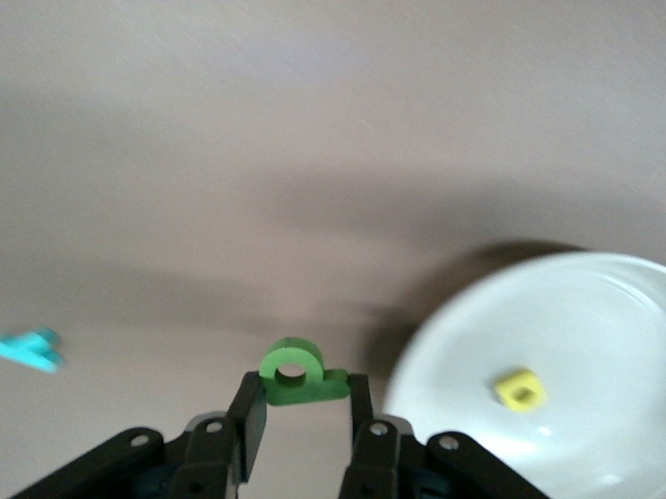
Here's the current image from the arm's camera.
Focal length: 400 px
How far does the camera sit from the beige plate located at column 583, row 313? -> ~23.0 centimeters
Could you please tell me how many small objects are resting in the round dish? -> Just one, please note.
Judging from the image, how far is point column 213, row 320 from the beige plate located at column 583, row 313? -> ~21.4 centimeters
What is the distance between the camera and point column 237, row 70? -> ~19.2 centimeters
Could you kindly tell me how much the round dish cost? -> Sorry, I can't tell from the photo.
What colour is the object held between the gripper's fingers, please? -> It's green.
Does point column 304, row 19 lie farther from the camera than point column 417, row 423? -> no
